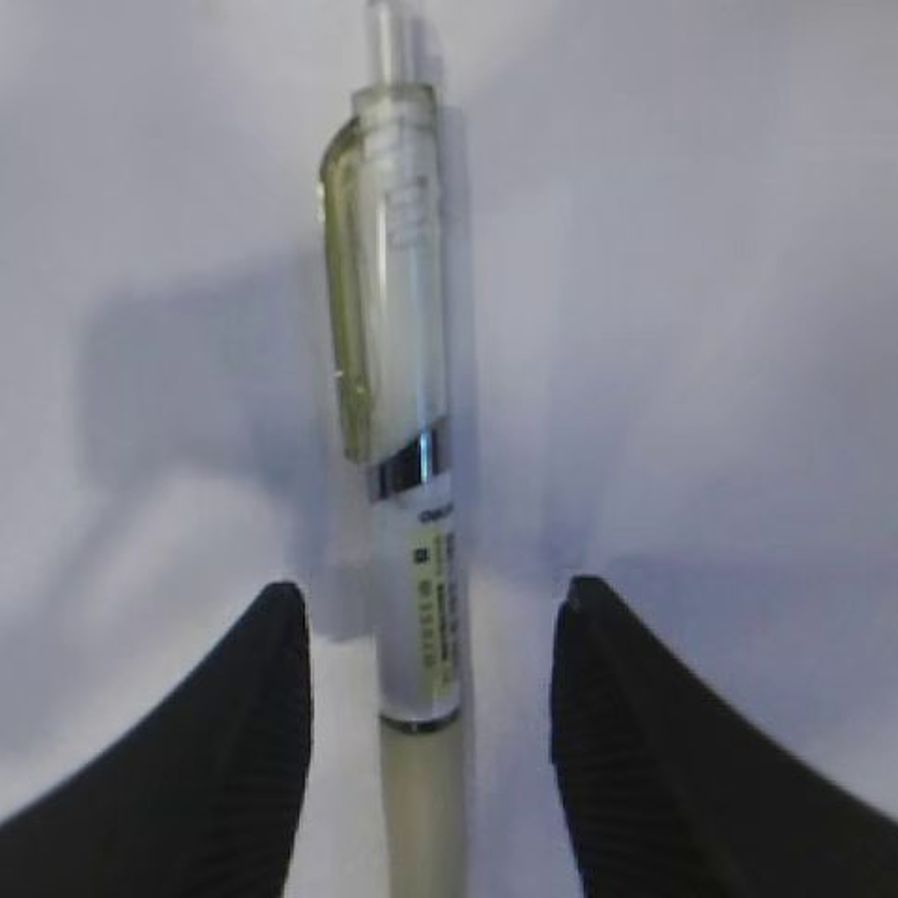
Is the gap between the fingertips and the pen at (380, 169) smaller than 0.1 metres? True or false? True
